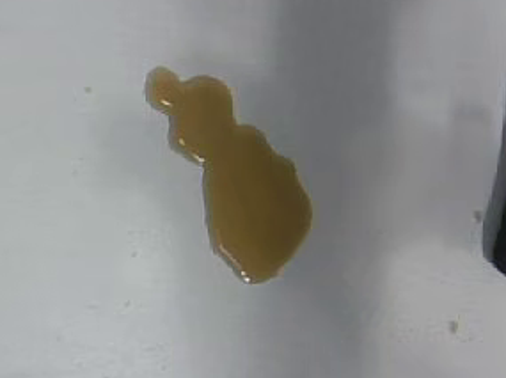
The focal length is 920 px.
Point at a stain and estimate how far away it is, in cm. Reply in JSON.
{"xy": [260, 208], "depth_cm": 32.0}
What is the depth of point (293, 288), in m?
0.34
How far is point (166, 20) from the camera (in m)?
0.29
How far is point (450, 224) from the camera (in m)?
0.38
